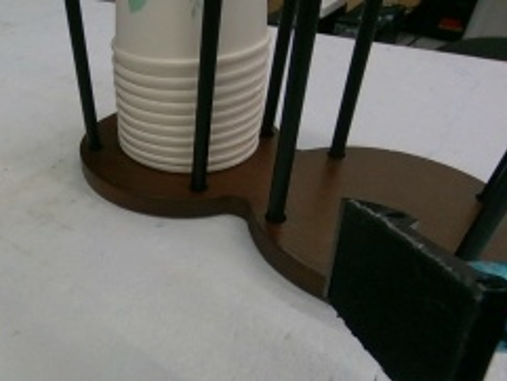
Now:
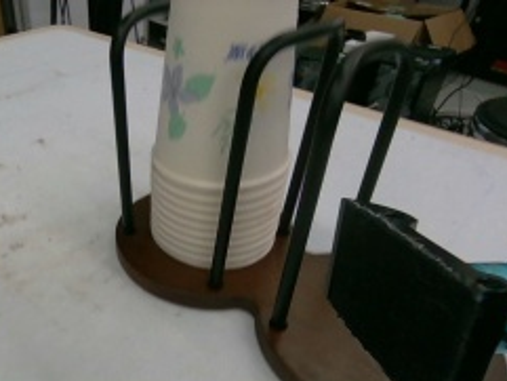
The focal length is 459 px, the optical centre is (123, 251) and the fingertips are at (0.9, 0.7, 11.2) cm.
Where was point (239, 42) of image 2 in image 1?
out of view
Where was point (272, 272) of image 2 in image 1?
[261, 170]
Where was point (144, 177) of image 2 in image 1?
[108, 101]
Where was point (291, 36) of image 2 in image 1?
out of view
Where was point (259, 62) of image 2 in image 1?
out of view
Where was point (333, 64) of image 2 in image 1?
out of view
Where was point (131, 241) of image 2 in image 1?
[98, 156]
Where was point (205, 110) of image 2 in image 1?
out of view
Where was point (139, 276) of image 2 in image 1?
[111, 191]
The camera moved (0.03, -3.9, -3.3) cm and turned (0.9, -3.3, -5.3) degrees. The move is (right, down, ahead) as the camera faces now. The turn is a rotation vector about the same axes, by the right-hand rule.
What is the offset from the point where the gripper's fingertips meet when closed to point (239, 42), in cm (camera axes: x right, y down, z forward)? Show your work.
Match in image 1: out of view, so can't triangulate
Depth ~ 18.0 cm
Right of the camera = (x - centre x) * depth / focal length = (239 - 123) * 18.0 / 459 = 4.5 cm
Down from the camera = (y - centre y) * depth / focal length = (42 - 251) * 18.0 / 459 = -8.2 cm
Offset = (right, down, depth) - fingertips = (4.5, -8.2, 18.0) - (0.9, 0.7, 11.2) = (3.6, -8.9, 6.8) cm
Between the fingers? no
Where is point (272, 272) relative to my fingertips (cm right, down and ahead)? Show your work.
Match in image 1: (261, 170)
Lens distortion: small
With the camera's turn undone = (261, 170) rotated by (-0.9, 3.3, 5.3) degrees = (297, 190)
Disparity in y = 190 - 272 = -82 px
Pixels from centre = 190 - 251 = -61 px
Depth = (focal length * move down - pixels from centre * move ahead) / disparity = (459 * (-3.9) - (-61) * (-3.3)) / (-82) = (-1790.1 - 201.3) / (-82) = -1991.4 / (-82) = 24.3 cm
Right of the camera = (x - centre x) * depth / focal length = (272 - 123) * 24.3 / 459 = 7.9 cm
Down from the camera = (y - centre y) * depth / focal length = (272 - 251) * 24.3 / 459 = 1.1 cm
Offset = (right, down, depth) - fingertips = (7.9, 1.1, 24.3) - (0.9, 0.7, 11.2) = (7.0, 0.4, 13.1) cm
Between the fingers? no
